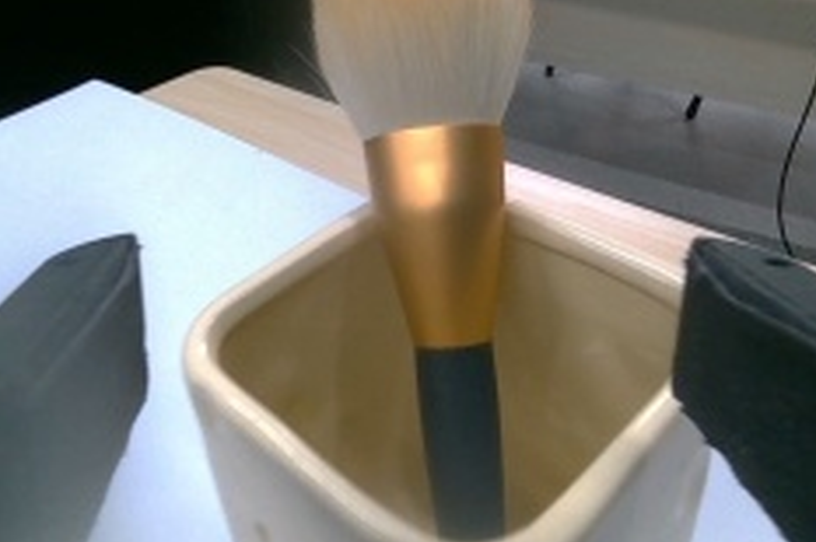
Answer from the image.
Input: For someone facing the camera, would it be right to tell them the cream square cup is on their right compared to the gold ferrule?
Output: yes
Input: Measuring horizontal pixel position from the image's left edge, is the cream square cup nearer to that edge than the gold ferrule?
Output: yes
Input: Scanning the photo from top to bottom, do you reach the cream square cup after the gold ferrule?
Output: yes
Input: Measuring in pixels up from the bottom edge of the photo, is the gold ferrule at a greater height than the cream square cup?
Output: yes
